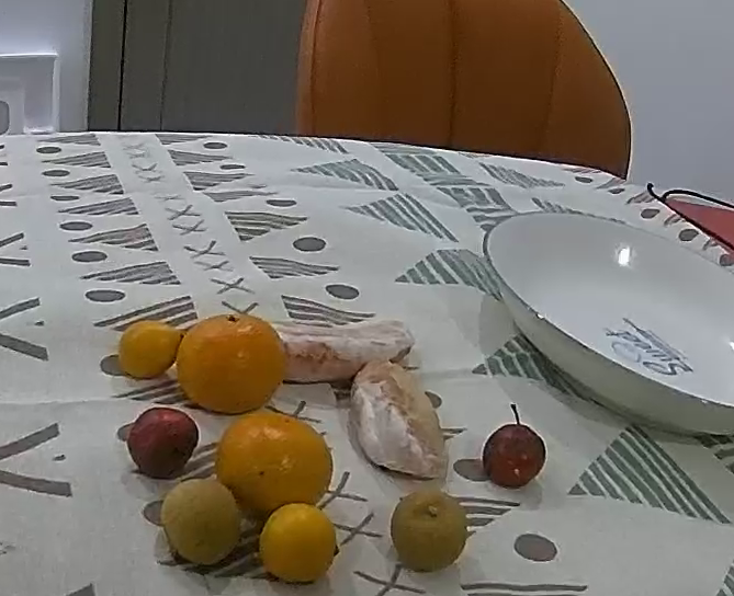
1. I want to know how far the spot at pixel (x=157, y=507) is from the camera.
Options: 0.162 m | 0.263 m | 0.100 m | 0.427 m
0.263 m
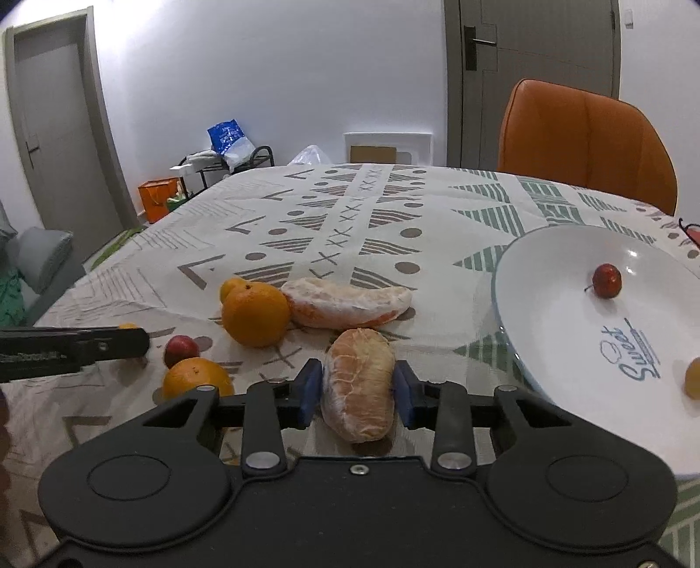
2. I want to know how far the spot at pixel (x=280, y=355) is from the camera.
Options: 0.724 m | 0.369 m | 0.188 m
0.188 m
